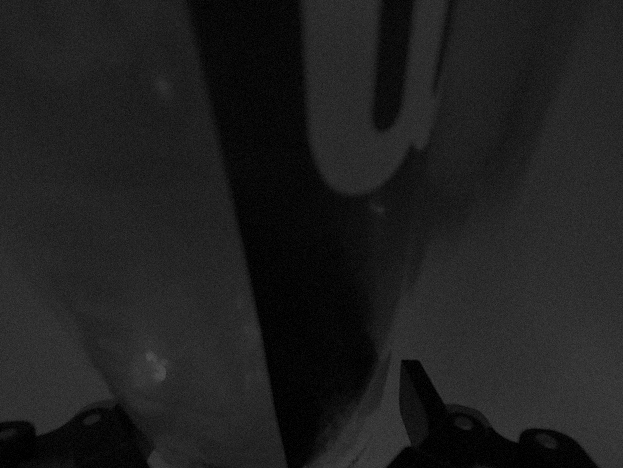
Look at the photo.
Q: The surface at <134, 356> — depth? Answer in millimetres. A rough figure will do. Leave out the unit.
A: 143
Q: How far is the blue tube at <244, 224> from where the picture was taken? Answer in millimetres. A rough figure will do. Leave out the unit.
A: 111
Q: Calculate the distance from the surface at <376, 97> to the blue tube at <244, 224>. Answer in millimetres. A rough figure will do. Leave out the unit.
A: 51
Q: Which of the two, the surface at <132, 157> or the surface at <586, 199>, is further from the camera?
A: surface at <586, 199>
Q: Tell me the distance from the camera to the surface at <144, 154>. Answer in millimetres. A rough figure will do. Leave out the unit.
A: 102
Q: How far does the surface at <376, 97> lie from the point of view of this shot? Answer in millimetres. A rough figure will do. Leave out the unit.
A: 101
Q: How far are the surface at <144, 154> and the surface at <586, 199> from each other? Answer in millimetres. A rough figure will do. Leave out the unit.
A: 149
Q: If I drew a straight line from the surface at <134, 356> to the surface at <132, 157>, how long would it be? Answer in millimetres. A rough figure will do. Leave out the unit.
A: 81
